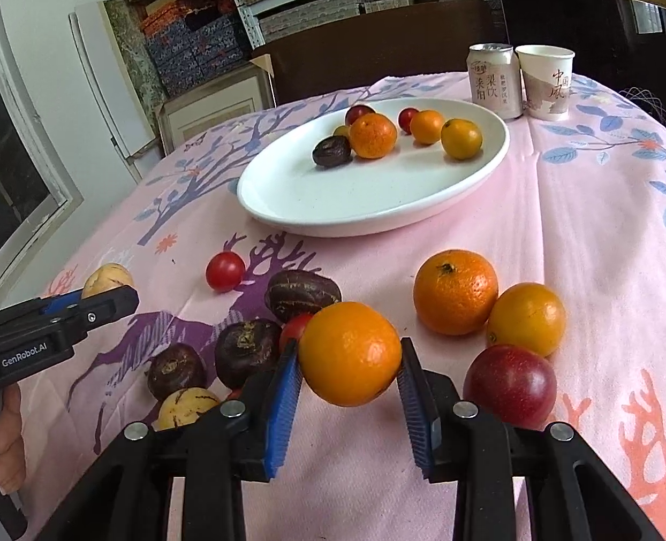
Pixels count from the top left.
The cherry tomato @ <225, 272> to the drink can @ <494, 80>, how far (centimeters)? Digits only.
33.8
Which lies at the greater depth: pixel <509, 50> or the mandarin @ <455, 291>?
pixel <509, 50>
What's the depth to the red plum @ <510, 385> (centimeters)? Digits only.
10.1
